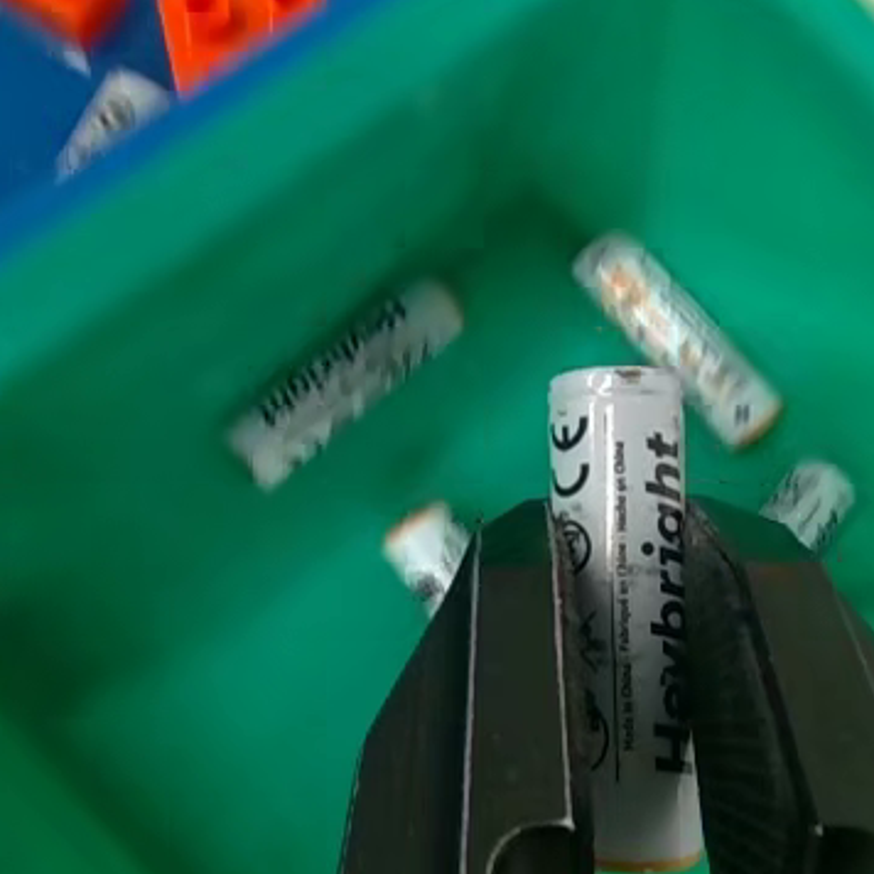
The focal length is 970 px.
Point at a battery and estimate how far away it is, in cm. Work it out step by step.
Pixel: (622, 592)
Edges: (612, 369), (635, 869)
Size in pixels = sqrt((635 - 612)**2 + (869 - 369)**2) = 501 px
Actual size ~ 4.5 cm
Depth = focal length * actual size / size in pixels = 970 * 4.5 / 501 = 8.7 cm
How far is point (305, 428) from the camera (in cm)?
17.3
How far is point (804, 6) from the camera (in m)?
0.12
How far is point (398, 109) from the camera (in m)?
0.11
